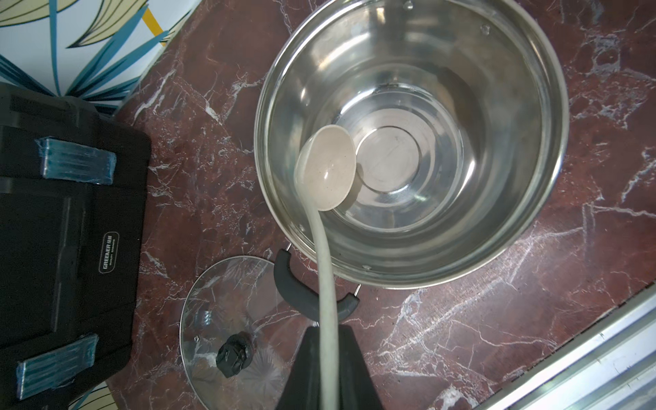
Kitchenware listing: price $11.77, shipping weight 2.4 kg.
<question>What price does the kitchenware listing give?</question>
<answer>$11.77</answer>
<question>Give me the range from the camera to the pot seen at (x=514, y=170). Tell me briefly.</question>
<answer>From where the picture was taken, the pot seen at (x=514, y=170) is about 8.1 inches away.</answer>
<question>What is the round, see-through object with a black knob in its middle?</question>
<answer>A glass lid</answer>
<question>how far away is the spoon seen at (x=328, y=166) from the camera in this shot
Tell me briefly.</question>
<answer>From where the picture was taken, the spoon seen at (x=328, y=166) is about 10.1 inches away.</answer>
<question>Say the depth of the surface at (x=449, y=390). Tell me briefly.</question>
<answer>The distance between the lens and the surface at (x=449, y=390) is 11.3 inches.</answer>
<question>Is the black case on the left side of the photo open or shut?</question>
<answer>The black case is shut.</answer>
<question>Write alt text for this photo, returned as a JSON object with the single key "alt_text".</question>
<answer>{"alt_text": "A pale ladle held over a shiny metal pot on a reddish-brown marbled surface, with a glass lid and a black case nearby."}</answer>
